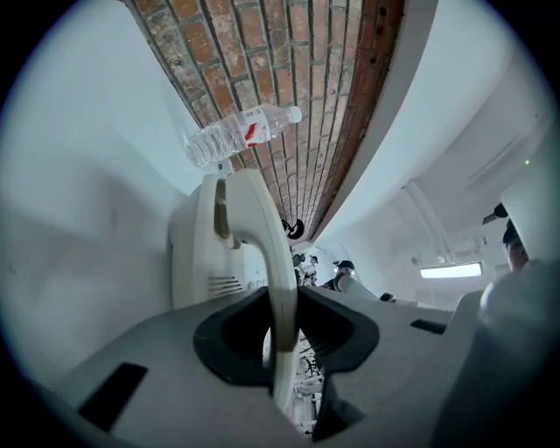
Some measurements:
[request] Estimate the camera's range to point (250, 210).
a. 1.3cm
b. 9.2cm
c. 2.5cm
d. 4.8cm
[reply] b. 9.2cm
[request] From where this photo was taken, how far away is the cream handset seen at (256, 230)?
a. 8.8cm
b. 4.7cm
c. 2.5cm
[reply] a. 8.8cm
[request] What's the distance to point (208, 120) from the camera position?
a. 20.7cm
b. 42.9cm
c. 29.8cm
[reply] c. 29.8cm
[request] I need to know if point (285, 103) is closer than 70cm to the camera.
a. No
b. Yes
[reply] b. Yes
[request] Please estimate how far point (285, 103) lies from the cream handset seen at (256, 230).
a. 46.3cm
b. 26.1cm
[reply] a. 46.3cm
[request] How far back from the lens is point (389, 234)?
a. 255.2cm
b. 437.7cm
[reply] a. 255.2cm
